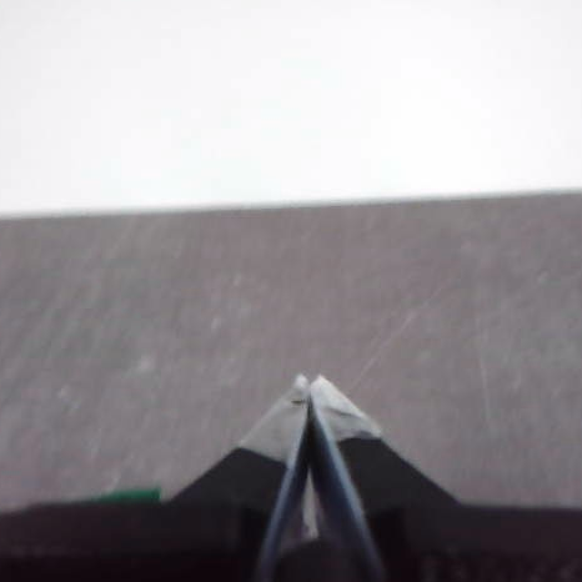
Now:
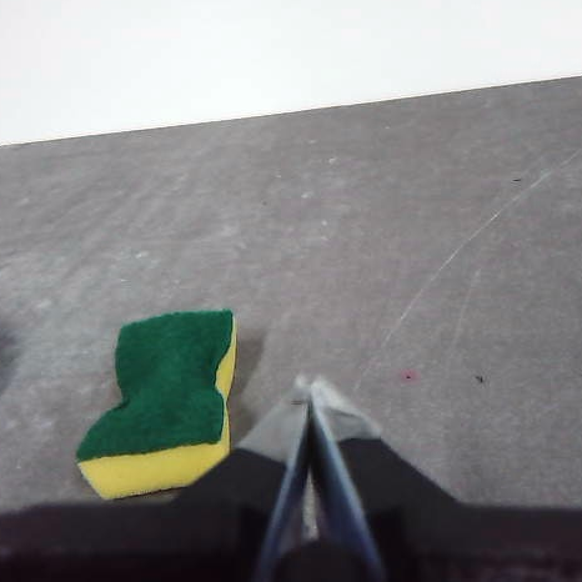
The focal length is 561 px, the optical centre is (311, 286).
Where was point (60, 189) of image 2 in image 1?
out of view
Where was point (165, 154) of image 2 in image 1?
[75, 256]
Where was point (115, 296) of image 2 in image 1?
[44, 445]
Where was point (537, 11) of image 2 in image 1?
[411, 152]
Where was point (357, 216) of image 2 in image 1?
[262, 357]
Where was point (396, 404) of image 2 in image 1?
hidden
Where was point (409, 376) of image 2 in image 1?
hidden
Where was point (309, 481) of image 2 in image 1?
on the gripper
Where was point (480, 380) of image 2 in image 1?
hidden
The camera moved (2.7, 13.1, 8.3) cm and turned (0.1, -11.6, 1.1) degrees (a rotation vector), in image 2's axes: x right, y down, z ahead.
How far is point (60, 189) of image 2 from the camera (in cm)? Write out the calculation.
Same point in image 1: out of view, so can't triangulate
Depth ≈ 63.9 cm
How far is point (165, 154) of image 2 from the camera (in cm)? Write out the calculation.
Same point in image 1: (75, 256)
Lens distortion: small
Without the rotation = (75, 256) rotated by (-0.1, 11.6, -1.1) degrees = (199, 262)
Disparity in y = 262 - 154 = 108 px
Pixels from centre = 262 - 286 = -24 px
Depth = (focal length × move down - pixels from centre × move ahead) / disparity = (561 × 13.1 - (-24) × 8.3) / 108 = (7349.1 - (-199.2)) / 108 = 7548.3 / 108 = 69.9 cm
